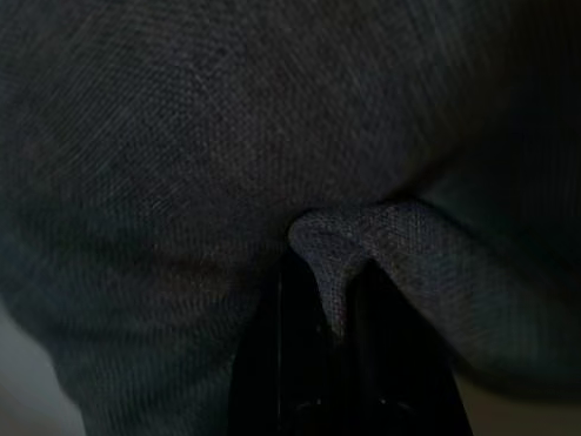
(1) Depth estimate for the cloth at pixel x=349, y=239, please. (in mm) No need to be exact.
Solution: 80
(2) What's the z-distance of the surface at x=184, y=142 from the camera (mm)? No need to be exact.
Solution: 67
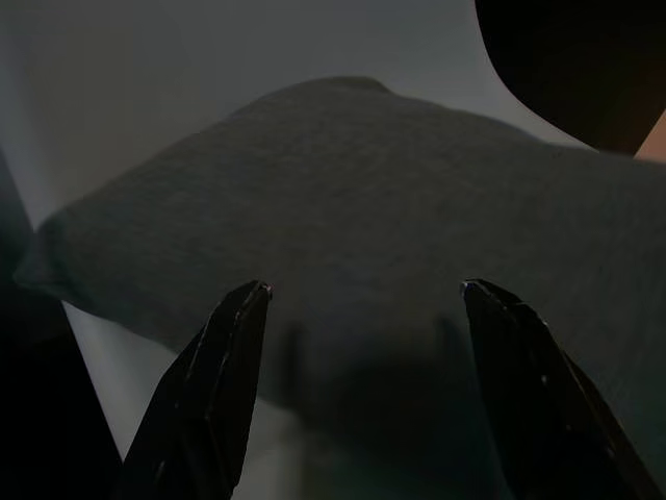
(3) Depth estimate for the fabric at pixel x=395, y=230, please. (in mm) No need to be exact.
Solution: 179
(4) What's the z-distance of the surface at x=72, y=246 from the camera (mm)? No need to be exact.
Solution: 188
